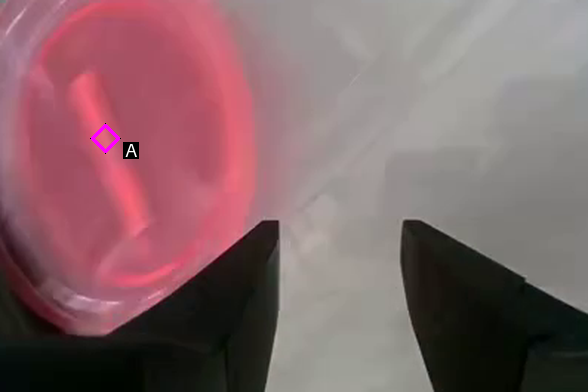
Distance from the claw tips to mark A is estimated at 134 mm.
